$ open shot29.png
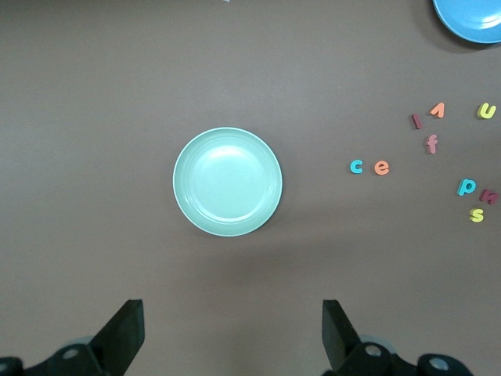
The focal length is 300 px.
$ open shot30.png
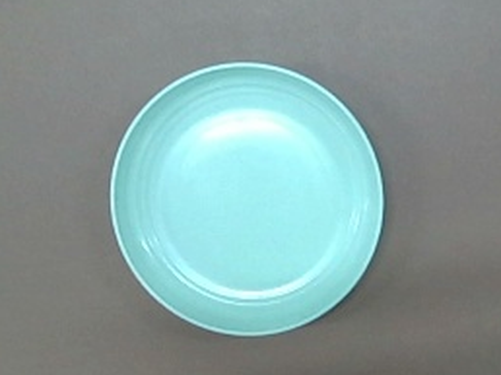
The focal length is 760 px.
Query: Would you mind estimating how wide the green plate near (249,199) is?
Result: The span of the green plate near (249,199) from edge to edge is 19.8 cm.
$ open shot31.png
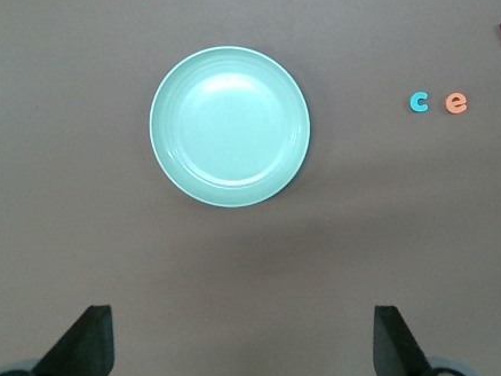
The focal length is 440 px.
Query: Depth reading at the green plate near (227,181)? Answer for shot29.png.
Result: The photo places the green plate near (227,181) at a depth of 56.2 cm.
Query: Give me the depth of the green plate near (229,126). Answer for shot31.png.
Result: The camera sees the green plate near (229,126) at a depth of 56.0 cm.
